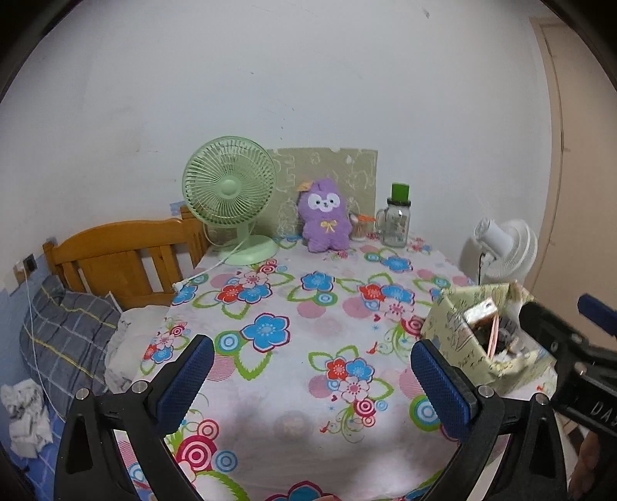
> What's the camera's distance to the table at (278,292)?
48.8 centimeters.
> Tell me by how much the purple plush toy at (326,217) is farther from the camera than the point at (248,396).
36.3 centimeters.
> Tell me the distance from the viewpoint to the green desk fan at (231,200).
48.2 centimeters.
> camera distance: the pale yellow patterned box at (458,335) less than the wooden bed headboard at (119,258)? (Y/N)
Y.
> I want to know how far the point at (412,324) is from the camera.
38.6 centimeters.
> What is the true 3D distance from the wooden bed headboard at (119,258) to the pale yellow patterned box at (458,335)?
101.5 centimeters.
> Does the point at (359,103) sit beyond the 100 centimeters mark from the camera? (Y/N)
N.
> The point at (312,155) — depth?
66.4 centimeters.
